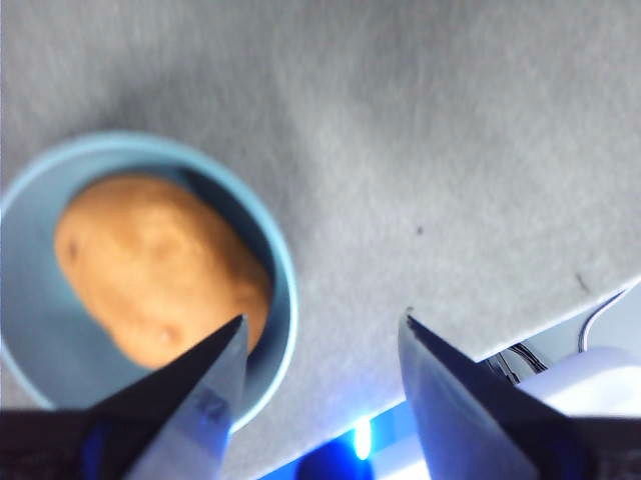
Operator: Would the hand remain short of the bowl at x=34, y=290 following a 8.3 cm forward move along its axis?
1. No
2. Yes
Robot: 1
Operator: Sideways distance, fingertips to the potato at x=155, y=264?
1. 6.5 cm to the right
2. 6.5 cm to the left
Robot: 2
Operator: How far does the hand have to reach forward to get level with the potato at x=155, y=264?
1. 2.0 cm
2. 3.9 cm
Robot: 2
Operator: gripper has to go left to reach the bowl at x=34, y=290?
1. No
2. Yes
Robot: 2
